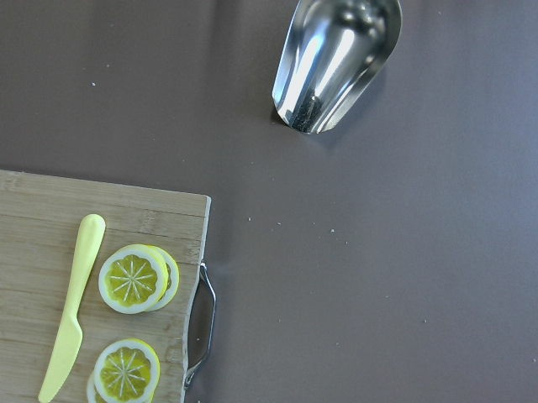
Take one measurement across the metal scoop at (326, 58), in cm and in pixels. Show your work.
Physical size ~ 8.9 cm
Opposite edges: (283, 45), (375, 74)
Apparent size = sqrt((375 - 283)**2 + (74 - 45)**2) = 96 px
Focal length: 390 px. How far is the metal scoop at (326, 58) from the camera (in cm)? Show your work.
Depth = focal length * physical size / apparent size = 390 * 8.9 / 96 = 36.2 cm
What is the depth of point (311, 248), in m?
0.373
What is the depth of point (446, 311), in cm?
36.8
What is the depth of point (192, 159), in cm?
38.0
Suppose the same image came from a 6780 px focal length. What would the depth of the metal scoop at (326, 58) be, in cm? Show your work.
Depth = focal length * physical size / apparent size = 6780 * 8.9 / 96 = 628.6 cm
